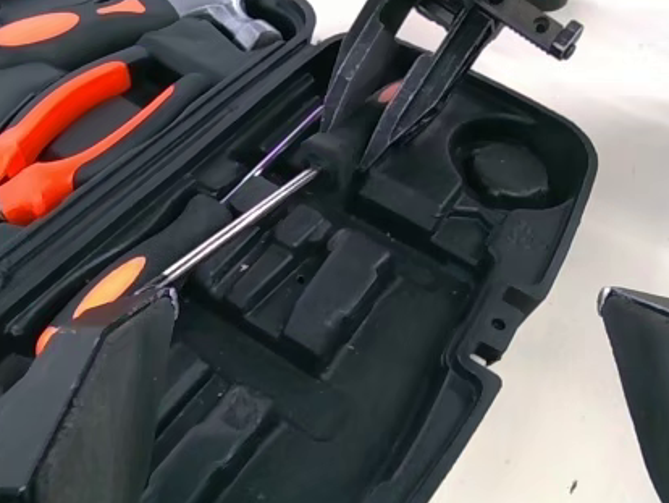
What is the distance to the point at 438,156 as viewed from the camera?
0.268m

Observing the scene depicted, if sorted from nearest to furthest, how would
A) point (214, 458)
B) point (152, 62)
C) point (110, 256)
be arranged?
point (214, 458), point (110, 256), point (152, 62)

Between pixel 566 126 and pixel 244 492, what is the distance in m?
0.199

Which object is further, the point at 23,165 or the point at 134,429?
the point at 23,165

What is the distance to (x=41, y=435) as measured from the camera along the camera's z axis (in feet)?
0.203

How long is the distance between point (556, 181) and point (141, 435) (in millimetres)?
231

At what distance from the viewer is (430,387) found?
207 mm

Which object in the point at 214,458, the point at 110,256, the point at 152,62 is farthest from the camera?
the point at 152,62

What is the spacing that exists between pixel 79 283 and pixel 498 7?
17.6 centimetres

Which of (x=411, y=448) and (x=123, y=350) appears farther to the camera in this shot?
(x=411, y=448)

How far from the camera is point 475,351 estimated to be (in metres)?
0.209

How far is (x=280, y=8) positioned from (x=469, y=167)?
0.441 ft

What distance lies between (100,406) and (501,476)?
171 mm

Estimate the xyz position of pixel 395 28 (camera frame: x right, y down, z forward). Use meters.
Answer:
(0.024, -0.090, 0.263)

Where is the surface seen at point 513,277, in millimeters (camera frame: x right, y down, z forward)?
(64, 9, 229)

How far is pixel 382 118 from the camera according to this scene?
0.258 m

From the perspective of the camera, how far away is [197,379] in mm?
200

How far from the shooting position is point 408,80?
0.831 feet

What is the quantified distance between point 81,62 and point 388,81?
13.5 cm

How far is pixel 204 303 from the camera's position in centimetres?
22.2

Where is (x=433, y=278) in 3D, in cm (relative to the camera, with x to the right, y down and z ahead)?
(3.7, 1.0, 24.2)

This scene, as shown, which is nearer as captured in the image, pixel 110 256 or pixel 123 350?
pixel 123 350

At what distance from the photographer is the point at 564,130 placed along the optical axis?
277mm
